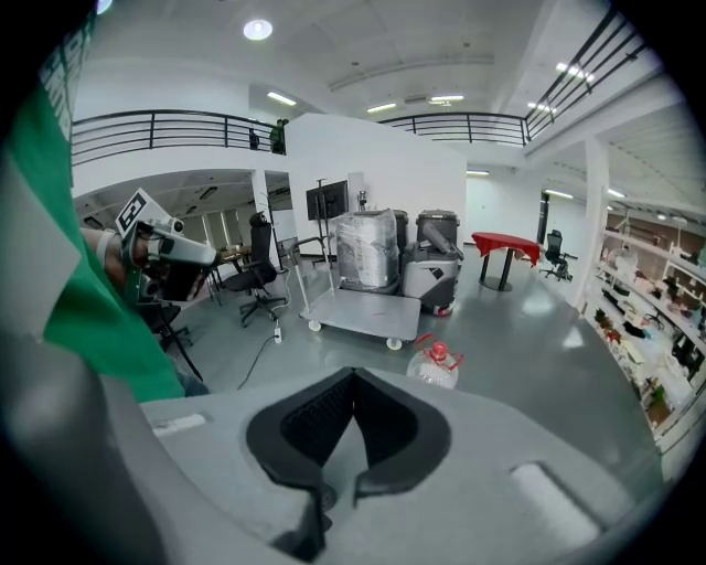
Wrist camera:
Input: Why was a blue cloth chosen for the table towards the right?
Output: The cloth is red, not blue.
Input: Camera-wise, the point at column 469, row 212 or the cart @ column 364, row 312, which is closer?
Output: the cart @ column 364, row 312
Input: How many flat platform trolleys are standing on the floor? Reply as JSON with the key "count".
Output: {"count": 1}
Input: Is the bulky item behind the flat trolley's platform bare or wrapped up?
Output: It is wrapped up in clear plastic film.
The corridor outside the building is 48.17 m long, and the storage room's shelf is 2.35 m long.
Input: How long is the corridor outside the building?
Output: The corridor outside the building is 48.17 m long.
